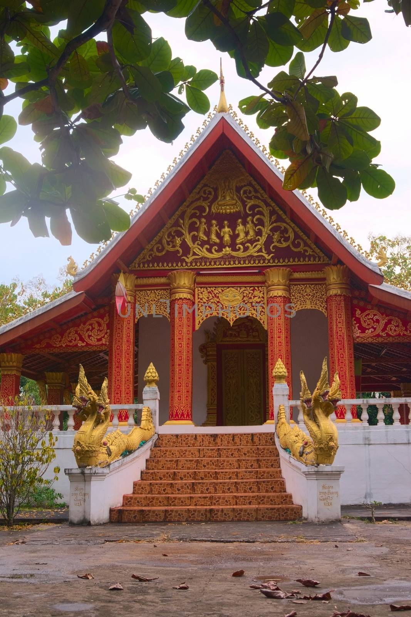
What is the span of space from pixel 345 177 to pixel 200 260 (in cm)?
1000

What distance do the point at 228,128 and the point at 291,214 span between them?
196cm

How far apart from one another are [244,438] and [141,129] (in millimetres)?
8241

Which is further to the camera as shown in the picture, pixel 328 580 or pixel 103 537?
pixel 103 537

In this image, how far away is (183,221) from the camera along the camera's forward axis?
42.3 feet

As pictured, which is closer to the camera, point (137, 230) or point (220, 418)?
point (137, 230)

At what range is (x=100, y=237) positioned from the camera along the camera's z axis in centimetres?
282

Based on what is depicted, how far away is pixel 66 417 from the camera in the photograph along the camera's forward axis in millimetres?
27812

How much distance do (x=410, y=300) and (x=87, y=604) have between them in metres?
9.33

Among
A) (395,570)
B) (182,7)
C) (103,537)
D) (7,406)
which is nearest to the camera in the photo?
(182,7)

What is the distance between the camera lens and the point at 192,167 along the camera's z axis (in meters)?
12.2

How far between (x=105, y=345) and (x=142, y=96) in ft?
33.8

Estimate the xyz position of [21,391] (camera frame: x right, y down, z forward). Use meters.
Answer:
(-8.58, 3.88, 31.56)

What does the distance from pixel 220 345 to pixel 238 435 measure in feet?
14.7

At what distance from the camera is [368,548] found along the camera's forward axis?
5473mm

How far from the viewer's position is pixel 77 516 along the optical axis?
26.3ft

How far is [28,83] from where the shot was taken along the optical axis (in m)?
2.92

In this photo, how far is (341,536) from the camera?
251 inches

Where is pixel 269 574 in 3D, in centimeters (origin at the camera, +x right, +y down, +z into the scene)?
(40, 166, 423)

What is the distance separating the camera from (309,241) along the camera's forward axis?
12.6m

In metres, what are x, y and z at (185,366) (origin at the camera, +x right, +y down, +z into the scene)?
(-0.35, 1.05, 12.19)

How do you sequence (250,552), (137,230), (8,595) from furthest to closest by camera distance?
(137,230), (250,552), (8,595)
